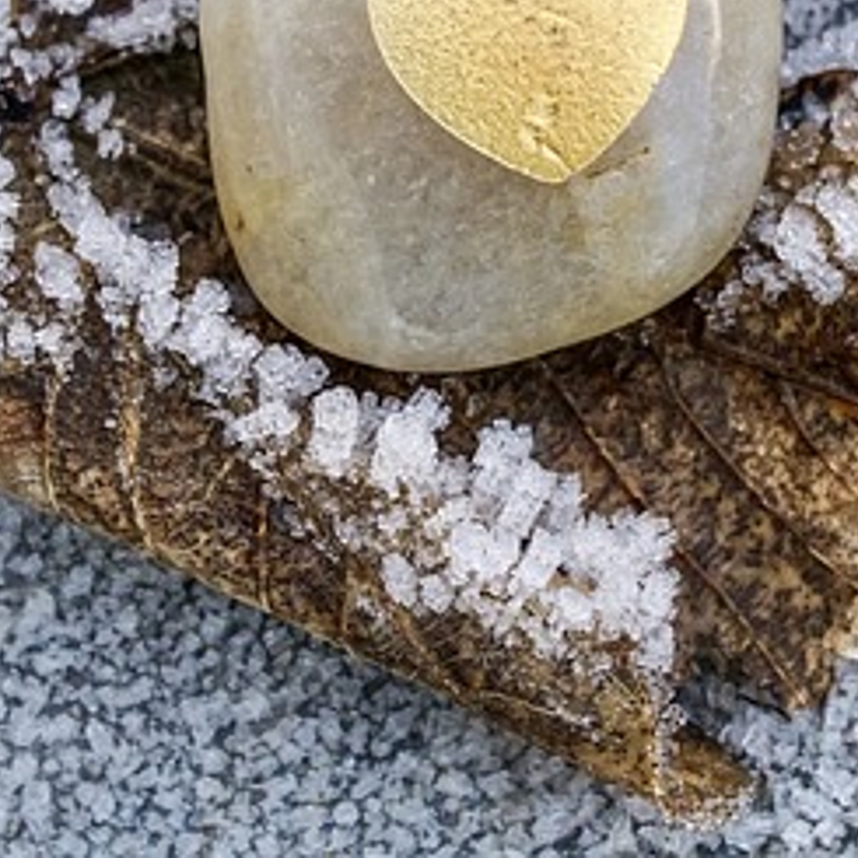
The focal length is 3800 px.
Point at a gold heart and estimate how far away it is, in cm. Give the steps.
Location: (534, 26)
Opposite edges: (376, 40), (684, 12)
Apparent size = √((684 - 376)² + (40 - 12)²) = 309 px
Actual size ≈ 1.7 cm
Depth = focal length × actual size / apparent size = 3800 × 1.7 / 309 = 20.9 cm
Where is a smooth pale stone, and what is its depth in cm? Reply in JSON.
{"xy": [558, 43], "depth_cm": 20.9}
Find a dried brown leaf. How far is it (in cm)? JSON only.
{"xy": [642, 414], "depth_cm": 22.4}
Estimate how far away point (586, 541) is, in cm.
22.3
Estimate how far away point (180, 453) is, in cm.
22.1
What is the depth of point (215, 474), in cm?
22.1
